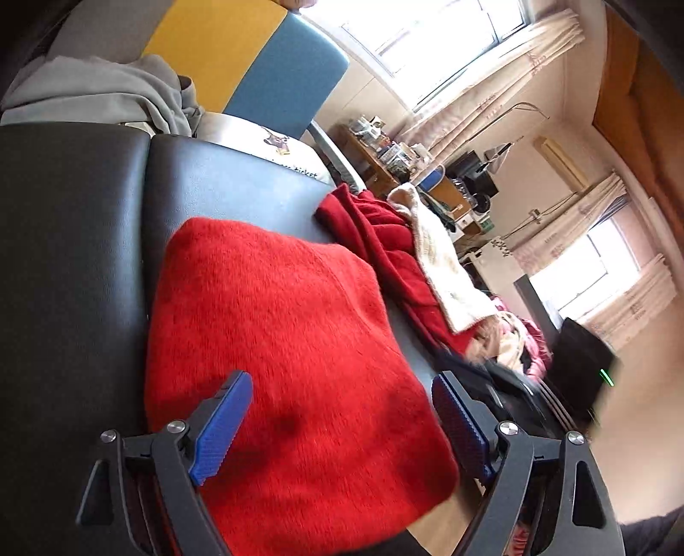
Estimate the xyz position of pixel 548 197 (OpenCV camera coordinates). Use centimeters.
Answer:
(226.3, -108.4, 203.4)

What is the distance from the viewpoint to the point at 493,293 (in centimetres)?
242.7

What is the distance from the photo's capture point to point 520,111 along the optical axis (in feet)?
4.768

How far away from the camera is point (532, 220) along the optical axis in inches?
87.99

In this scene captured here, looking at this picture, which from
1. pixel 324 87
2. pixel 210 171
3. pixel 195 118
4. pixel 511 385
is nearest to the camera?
pixel 511 385

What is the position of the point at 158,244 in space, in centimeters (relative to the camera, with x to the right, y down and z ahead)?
(-18.2, -5.3, 21.4)

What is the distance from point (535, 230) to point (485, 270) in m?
0.767

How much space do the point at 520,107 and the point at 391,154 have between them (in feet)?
4.771

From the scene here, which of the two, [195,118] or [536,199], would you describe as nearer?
[195,118]

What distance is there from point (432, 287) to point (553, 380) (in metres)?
0.347

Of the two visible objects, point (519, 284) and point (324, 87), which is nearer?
point (324, 87)

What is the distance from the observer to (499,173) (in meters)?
2.263

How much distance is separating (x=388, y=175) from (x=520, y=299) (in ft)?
6.971

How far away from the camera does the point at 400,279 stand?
1.491ft

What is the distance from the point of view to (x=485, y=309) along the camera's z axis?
1.705 ft

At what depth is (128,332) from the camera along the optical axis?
0.155 m

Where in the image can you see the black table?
(76,257)

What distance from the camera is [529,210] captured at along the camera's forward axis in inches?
87.08
